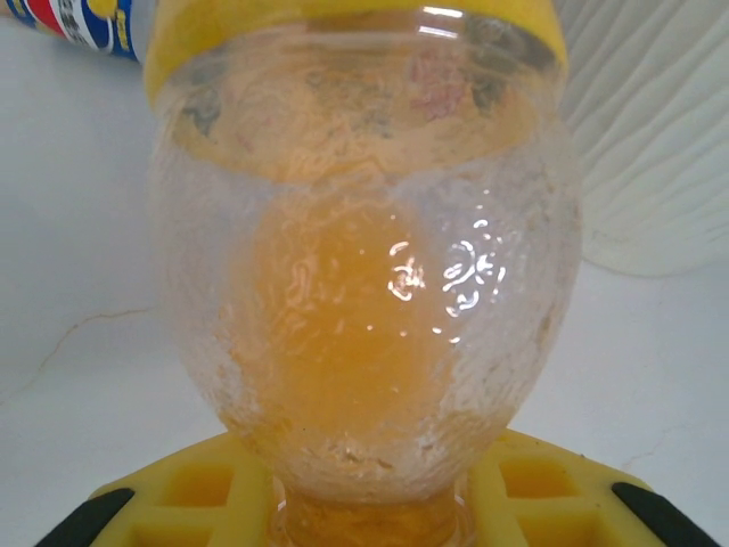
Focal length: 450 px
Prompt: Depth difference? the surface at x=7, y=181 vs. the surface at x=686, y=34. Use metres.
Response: Roughly 0.088 m.

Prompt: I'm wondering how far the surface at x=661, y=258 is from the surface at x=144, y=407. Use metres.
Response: Roughly 0.314 m in a straight line.

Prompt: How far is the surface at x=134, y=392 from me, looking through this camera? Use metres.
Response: Around 0.232 m.

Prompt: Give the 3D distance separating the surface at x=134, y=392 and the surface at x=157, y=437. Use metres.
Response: It's about 0.026 m.

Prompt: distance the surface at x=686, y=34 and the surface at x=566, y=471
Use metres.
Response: Estimated: 0.190 m.

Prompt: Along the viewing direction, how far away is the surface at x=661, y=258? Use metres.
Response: 0.278 m from the camera.

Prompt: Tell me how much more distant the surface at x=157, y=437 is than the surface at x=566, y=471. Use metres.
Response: Depth difference is 0.161 m.

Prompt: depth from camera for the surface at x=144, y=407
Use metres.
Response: I'd say 0.230 m.

